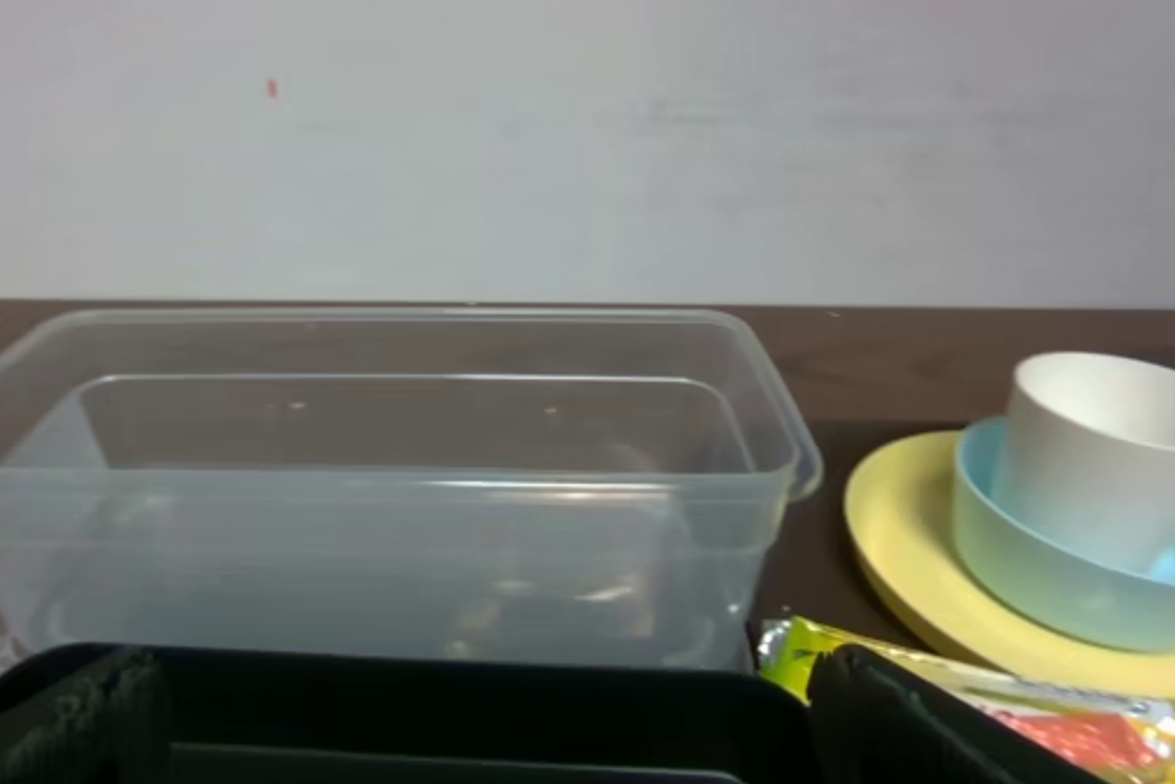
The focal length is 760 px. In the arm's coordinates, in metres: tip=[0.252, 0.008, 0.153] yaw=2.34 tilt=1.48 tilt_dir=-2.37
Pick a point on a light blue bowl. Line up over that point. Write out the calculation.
Light blue bowl: at (1157, 613)
Where the gripper would land: below the image
Offset right in the image ≈ 0.246 m
Offset up in the image ≈ 0.136 m
Image right, in the arm's axes = (cos(yaw), sin(yaw)) = (cos(2.34), sin(2.34)) = (-0.696, 0.718)
Image up, in the arm's axes = (-sin(yaw), cos(yaw)) = (-0.718, -0.696)
Move = offset right · image right + offset up · image up = 0.246 · (-0.696, 0.718) + 0.136 · (-0.718, -0.696) = (-0.269, 0.082) m
Goal = tip + move = (0.252, 0.008) + (-0.269, 0.082) = (-0.017, 0.090) m
Length of the move = √((-0.269)² + 0.082²) = 0.281 m
Lined up to begin with (within 0.02 m)? 0.281 ≥ 0.02, so no
